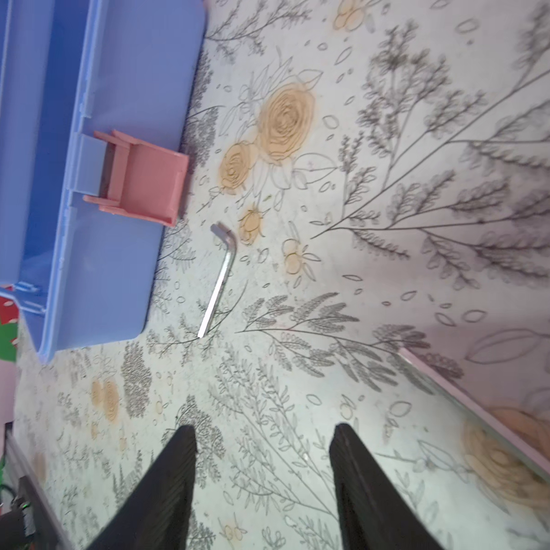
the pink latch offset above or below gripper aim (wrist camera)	up: 0.046 m
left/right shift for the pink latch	left: 0.078 m
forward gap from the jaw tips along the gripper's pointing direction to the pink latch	0.153 m
